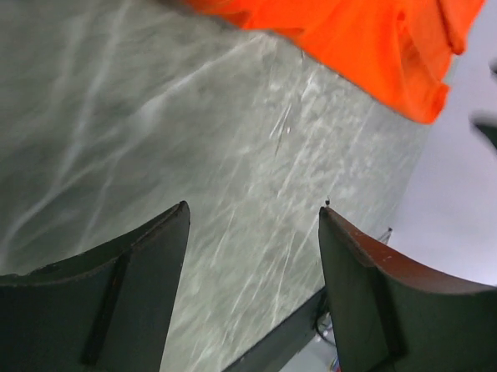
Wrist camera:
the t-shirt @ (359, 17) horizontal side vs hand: right
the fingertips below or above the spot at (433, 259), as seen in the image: above
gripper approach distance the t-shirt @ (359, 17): 17.6 cm
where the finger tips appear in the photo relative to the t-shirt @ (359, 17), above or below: below
